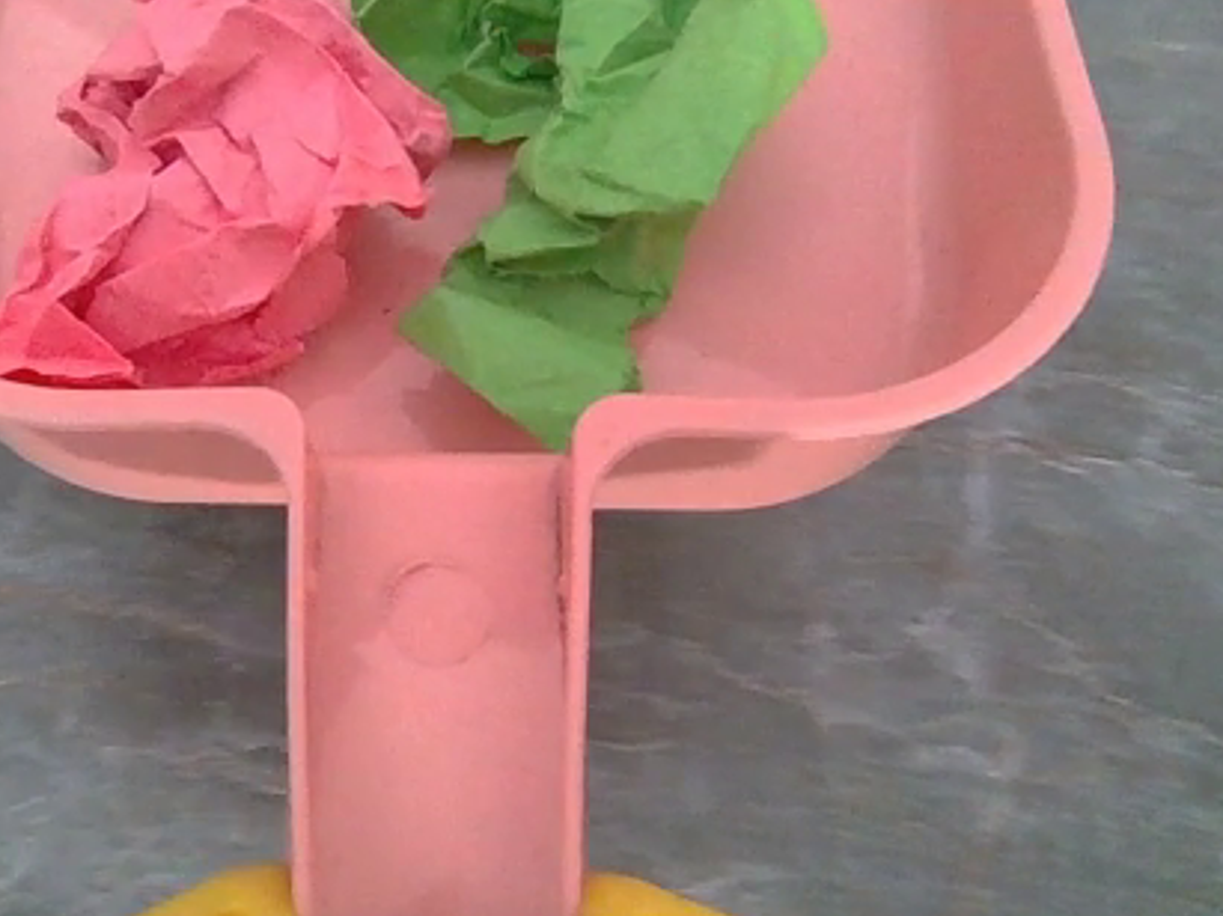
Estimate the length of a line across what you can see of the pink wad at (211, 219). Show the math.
Actual span: about 3.9 cm
Edge pixels: (61, 114), (336, 307)
Span in the image = sqrt((336 - 61)^2 + (307 - 114)^2) = 336 px
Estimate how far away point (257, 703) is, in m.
0.18
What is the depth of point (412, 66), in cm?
14.4
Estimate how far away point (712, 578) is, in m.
0.20
